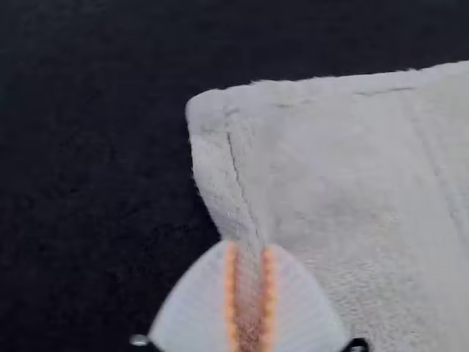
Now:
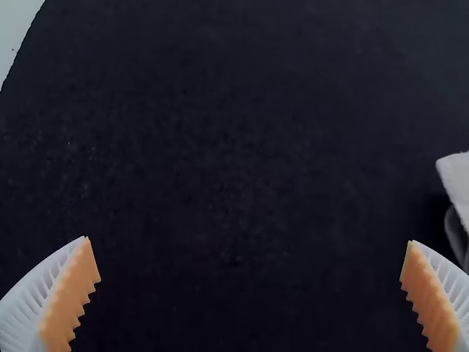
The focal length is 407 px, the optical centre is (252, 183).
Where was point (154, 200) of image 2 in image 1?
out of view
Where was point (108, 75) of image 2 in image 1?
out of view
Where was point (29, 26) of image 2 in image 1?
out of view
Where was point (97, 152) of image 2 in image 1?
out of view
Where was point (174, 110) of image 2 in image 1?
out of view
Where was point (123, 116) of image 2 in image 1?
out of view
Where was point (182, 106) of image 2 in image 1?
out of view
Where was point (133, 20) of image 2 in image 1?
out of view
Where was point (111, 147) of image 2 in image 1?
out of view
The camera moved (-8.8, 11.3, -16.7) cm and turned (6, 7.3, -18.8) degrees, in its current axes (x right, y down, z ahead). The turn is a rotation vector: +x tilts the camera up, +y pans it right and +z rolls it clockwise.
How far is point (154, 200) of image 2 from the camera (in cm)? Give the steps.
Same point in image 1: out of view, so can't triangulate
Depth ≈ 18.1 cm
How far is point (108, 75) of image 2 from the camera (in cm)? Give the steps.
Same point in image 1: out of view, so can't triangulate
Depth ≈ 21.0 cm
